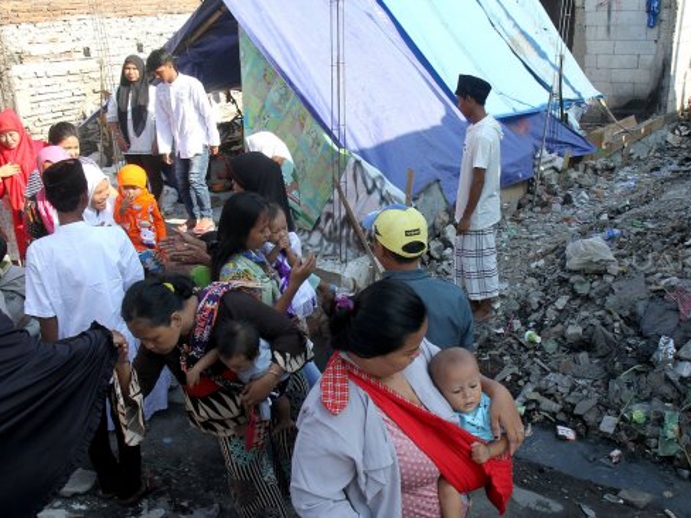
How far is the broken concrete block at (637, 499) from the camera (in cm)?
338.7
